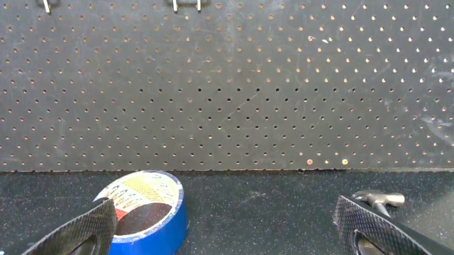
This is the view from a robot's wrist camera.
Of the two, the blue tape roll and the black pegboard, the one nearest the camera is the blue tape roll.
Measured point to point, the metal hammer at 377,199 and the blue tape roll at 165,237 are 0.244 m apart.
